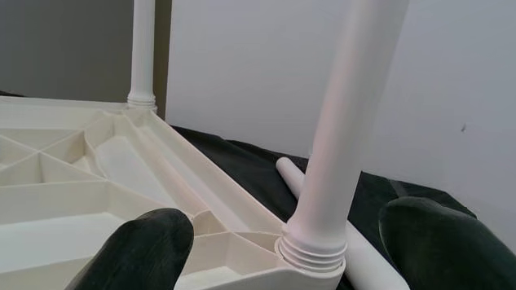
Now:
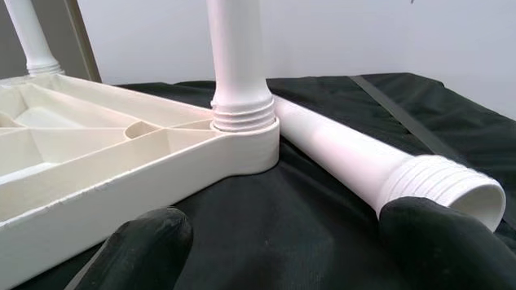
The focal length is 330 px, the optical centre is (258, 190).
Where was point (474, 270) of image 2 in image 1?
on the gripper
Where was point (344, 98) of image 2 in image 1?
[380, 206]
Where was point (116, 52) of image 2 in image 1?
[187, 99]
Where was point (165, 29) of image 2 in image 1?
[235, 93]
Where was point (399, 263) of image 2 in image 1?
on the gripper
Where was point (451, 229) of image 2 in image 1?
on the gripper
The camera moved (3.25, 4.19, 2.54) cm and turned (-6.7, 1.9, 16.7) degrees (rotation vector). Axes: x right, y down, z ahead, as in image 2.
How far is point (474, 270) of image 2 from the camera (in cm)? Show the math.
In image 1: it moves with the camera, so can't triangulate
Depth by eye ≈ 6.2 cm
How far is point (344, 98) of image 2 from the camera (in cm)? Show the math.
In image 1: (380, 206)
Lens distortion: small
Corrected for the turn = (380, 206) rotated by (6.7, -1.9, -16.7) degrees = (363, 134)
Disparity in y = 134 − 98 = 36 px
Pixels from centre = 134 − 190 = -56 px
Depth = (focal length × move down − pixels from centre × move ahead) / disparity = (330 × 4.19 − (-56) × 2.54) / 36 = (1382.7 − (-142.24)) / 36 = 1524.94 / 36 = 42.4 cm
